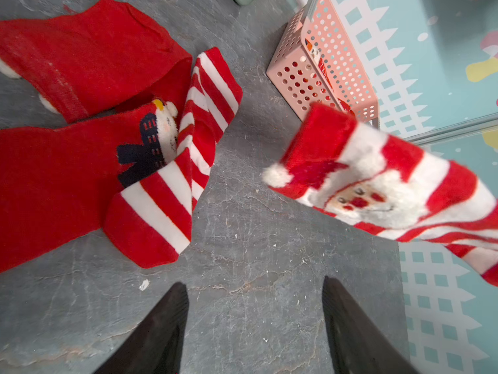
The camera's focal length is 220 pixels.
What is the lateral distance, with direction, from the gripper tips to the striped sock at column 167, row 198?
a. right: 7.1 centimetres
b. left: 7.1 centimetres
Answer:
b
Give the vertical distance between the gripper's pointing direction and the plain red sock at column 81, row 54 in the hand-mounted camera view.
a. down: 8.6 centimetres
b. up: 8.6 centimetres
Answer:
b
How far does the plain red sock at column 81, row 54 sit to either side of the jaws?
a. right: 13.4 centimetres
b. left: 13.4 centimetres
Answer:
b
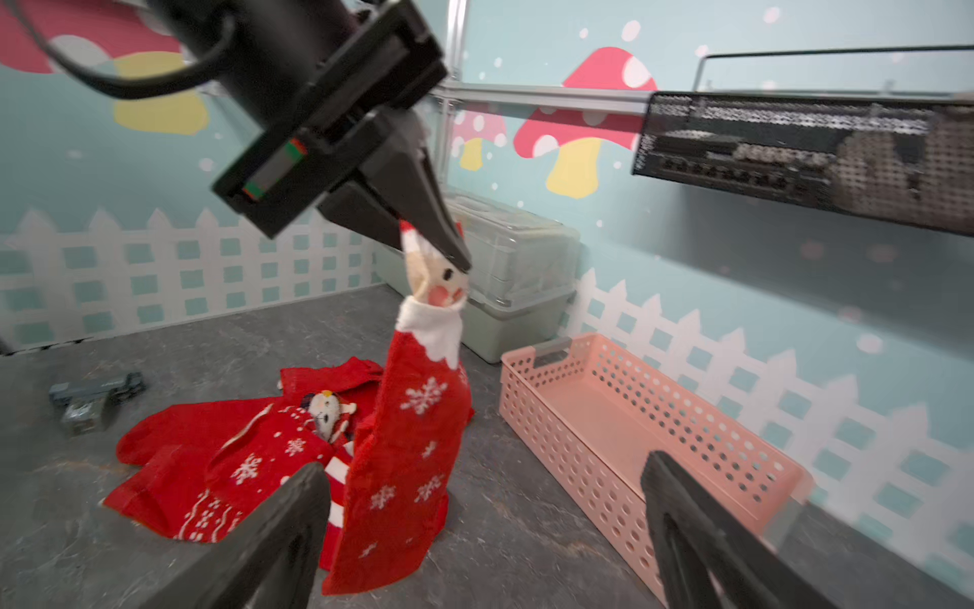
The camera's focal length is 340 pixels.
What is the lateral distance, with direction, from the gripper tips to the soft red snowflake sock at column 412, row 447?
a. right: 3.3 centimetres
b. left: 3.3 centimetres
Answer:
b
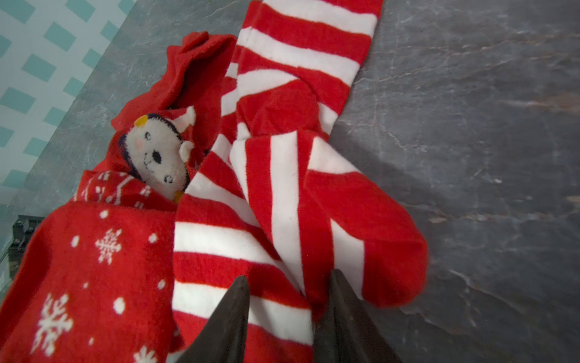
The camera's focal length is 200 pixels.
What is the lateral distance, with direction, from the gripper tips to the striped sock at column 282, row 188? (in centimeters)
Answer:
left: 0.2 centimetres
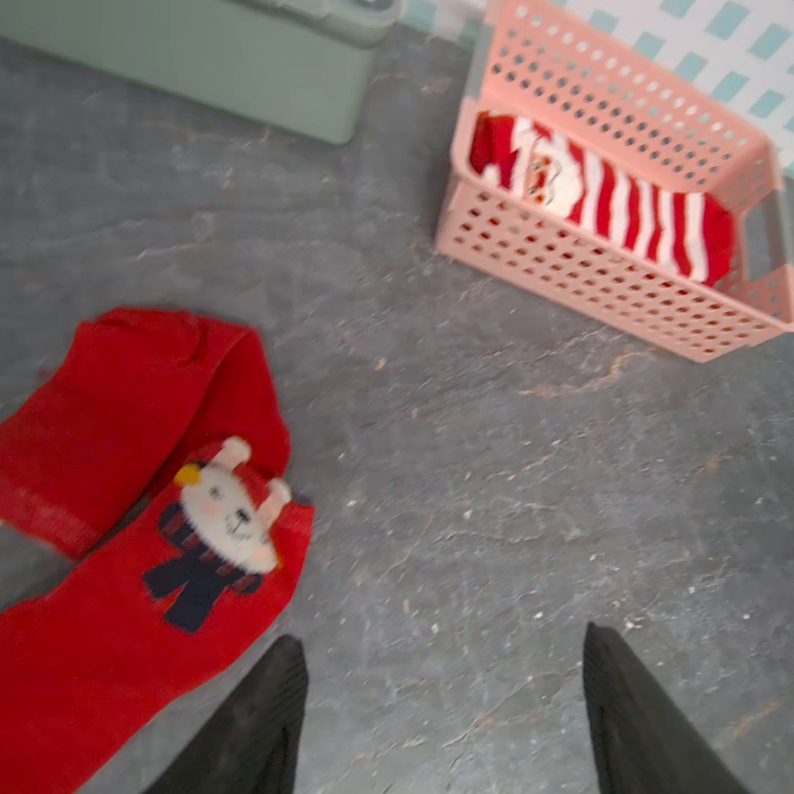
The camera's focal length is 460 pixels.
What is the lateral distance, with direction, from the gripper tips to the bear sock at column 95, row 631?
a. right: 16.0 centimetres
b. left: 16.0 centimetres
Answer:
b
